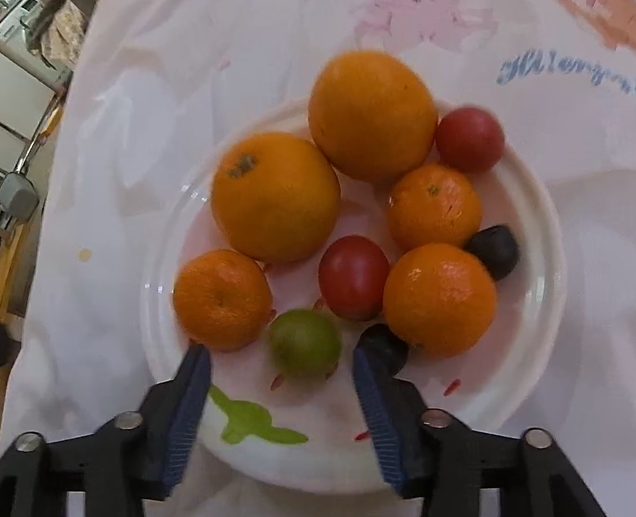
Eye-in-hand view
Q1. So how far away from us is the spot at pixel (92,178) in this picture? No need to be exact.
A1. About 23 cm.

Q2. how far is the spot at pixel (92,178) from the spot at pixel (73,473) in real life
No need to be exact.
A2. About 24 cm.

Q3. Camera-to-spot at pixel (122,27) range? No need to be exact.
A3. About 29 cm.

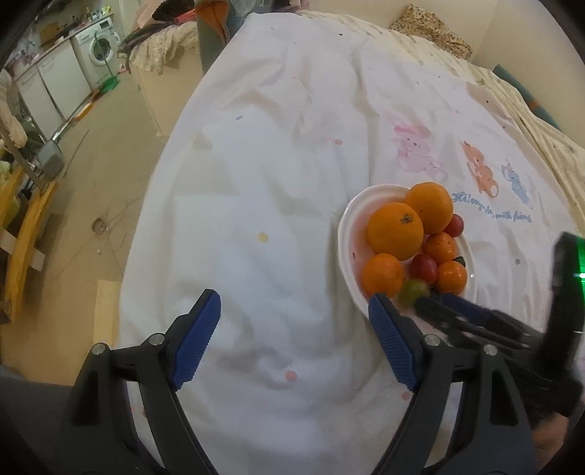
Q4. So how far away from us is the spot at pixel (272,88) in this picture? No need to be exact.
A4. About 30 cm.

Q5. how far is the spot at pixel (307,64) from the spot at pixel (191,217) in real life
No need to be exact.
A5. About 39 cm.

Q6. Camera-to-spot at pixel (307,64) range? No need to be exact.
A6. About 37 cm.

